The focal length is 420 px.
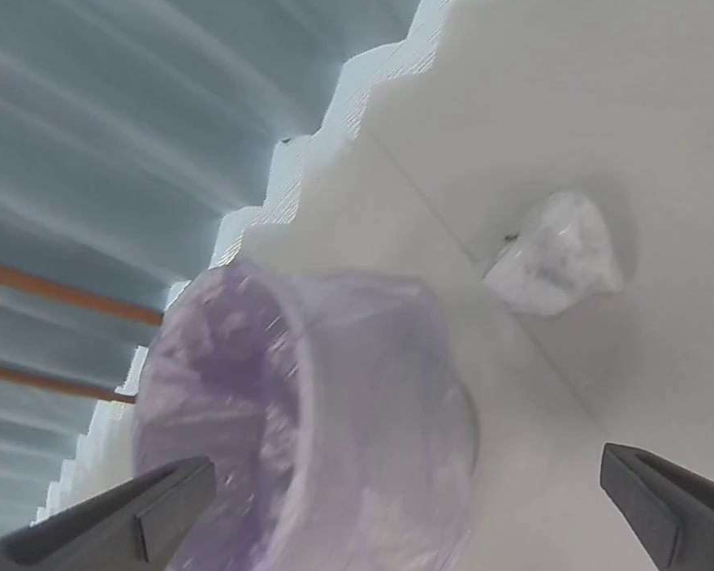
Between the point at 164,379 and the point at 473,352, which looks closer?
the point at 164,379

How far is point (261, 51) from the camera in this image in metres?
0.571

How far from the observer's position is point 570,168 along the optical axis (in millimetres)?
391

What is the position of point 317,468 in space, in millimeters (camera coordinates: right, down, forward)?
(-21, 91, 203)

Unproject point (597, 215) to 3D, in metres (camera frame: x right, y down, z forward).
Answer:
(0.202, -0.058, 0.315)

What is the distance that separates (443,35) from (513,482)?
0.622 meters

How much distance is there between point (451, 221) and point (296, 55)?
0.386 metres

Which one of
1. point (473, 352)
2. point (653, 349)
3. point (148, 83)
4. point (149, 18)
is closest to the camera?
point (653, 349)

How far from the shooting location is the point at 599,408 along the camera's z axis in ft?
1.035

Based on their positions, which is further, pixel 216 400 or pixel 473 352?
pixel 473 352

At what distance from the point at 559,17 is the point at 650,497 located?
0.578 m

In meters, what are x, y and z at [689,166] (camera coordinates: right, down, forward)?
(0.304, -0.107, 0.304)

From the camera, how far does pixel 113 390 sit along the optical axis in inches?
35.67

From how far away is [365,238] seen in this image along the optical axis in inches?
22.31

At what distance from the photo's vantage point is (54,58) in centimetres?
45.8

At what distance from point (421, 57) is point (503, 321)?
1.481 ft

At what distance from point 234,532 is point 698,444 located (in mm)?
345

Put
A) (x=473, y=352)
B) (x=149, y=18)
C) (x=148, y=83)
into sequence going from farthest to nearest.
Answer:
1. (x=148, y=83)
2. (x=149, y=18)
3. (x=473, y=352)

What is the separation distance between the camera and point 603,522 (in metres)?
0.283

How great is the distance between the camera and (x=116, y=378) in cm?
91.3

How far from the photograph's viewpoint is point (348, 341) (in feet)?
0.794

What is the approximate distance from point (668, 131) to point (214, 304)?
1.458 feet
